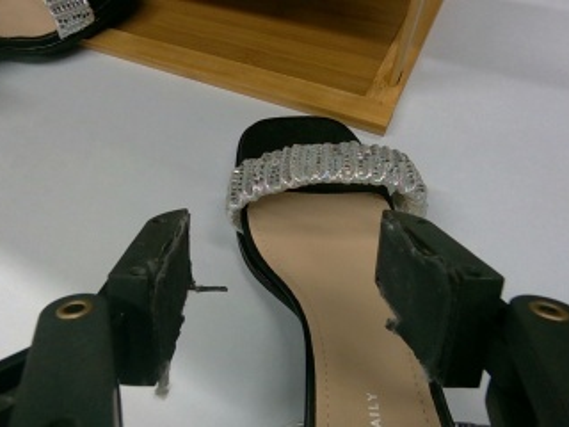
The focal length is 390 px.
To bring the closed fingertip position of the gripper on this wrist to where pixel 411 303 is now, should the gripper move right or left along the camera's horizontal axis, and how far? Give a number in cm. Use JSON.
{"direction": "right", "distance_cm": 2.9}

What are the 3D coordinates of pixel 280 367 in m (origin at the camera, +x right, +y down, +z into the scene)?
(-0.002, 0.074, 0.186)

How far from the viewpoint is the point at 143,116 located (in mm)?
270

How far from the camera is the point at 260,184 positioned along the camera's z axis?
189 mm

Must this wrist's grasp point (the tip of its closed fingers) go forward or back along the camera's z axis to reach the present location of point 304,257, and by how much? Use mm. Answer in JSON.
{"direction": "forward", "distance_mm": 83}

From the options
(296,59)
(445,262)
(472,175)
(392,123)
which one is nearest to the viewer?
(445,262)

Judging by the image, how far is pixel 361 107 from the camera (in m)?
0.26

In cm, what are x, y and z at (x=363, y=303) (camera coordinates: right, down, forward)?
(3.4, 4.0, 17.4)

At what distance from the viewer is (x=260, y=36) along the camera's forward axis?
303 mm

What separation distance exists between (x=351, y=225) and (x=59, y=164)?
0.645 feet

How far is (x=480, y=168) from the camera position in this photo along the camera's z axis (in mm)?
241

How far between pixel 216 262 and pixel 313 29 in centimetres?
20.4

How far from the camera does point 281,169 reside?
0.618ft

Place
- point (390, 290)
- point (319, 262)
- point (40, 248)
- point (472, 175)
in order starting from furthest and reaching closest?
point (472, 175)
point (40, 248)
point (319, 262)
point (390, 290)

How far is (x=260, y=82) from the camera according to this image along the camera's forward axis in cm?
27.3

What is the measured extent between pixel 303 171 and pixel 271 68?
13.3 cm

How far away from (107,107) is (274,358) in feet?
0.70

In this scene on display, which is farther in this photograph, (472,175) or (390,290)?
(472,175)

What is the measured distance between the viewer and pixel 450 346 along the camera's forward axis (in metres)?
0.07

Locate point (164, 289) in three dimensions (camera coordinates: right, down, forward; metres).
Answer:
(-0.024, 0.015, 0.075)

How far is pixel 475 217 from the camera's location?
225 mm

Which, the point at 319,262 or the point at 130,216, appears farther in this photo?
the point at 130,216

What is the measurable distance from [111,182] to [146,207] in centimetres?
3.3

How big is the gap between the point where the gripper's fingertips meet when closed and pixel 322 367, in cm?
6.7

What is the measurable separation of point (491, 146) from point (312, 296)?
0.512 feet

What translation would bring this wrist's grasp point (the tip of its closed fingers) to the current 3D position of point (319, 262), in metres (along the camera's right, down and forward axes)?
(0.018, 0.018, 0.081)

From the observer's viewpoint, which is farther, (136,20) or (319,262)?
(136,20)
